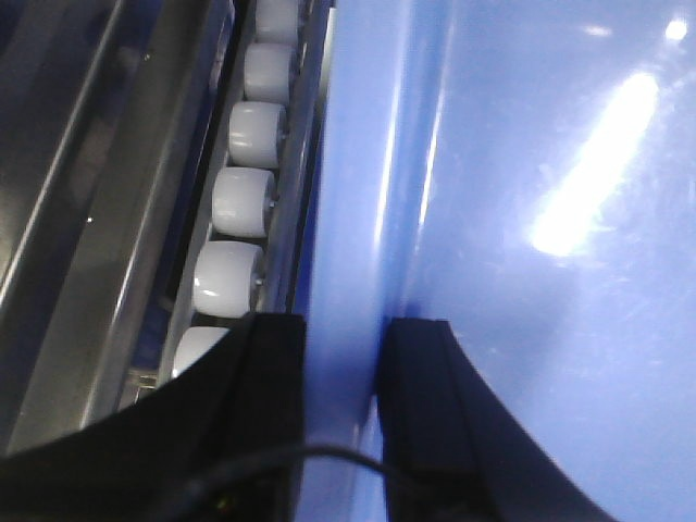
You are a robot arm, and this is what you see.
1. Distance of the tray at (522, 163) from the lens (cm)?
13.1 cm
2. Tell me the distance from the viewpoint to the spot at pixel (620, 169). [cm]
13.0 cm
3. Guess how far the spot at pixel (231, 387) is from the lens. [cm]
8.2 cm
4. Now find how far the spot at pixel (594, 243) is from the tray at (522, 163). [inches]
1.1 in
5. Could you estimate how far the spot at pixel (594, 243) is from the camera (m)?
0.134 m
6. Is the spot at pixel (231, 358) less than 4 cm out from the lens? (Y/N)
N
